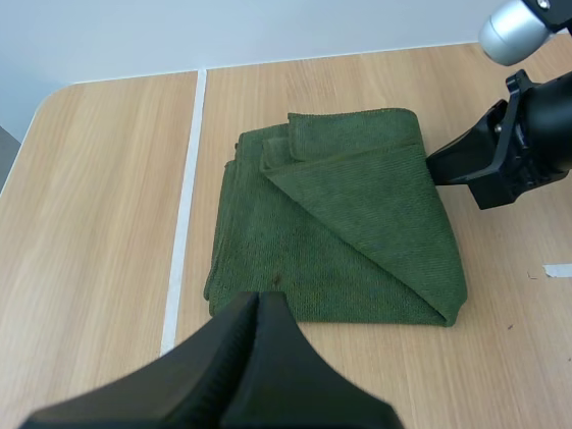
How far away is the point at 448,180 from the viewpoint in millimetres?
292

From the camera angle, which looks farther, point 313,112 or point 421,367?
point 313,112

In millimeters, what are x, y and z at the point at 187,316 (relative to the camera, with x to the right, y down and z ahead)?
(-87, 90, 353)

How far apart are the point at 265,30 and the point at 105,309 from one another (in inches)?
13.72

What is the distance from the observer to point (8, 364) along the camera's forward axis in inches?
13.97

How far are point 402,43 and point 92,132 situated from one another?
15.49 inches

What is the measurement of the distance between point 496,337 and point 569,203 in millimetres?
152

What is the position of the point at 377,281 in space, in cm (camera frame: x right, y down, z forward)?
(7.7, 5.6, 32.9)

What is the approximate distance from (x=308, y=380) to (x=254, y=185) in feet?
1.092

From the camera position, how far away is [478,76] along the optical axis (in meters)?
0.444

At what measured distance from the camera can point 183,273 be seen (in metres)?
0.374

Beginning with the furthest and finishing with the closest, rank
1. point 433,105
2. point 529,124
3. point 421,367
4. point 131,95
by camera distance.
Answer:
point 131,95 > point 433,105 > point 421,367 > point 529,124

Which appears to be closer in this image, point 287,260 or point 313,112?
point 287,260

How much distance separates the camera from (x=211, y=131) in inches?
18.02

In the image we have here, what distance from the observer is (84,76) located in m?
0.524

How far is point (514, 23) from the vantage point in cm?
18.3

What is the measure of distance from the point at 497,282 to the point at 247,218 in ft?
0.746

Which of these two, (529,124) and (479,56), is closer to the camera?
(529,124)

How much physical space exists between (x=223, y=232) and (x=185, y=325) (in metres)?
0.089

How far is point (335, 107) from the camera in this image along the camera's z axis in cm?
45.0

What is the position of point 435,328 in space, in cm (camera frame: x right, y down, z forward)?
(12.2, 9.3, 31.7)

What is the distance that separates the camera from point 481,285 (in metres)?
0.329

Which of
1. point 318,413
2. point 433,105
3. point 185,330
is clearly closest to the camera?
point 318,413
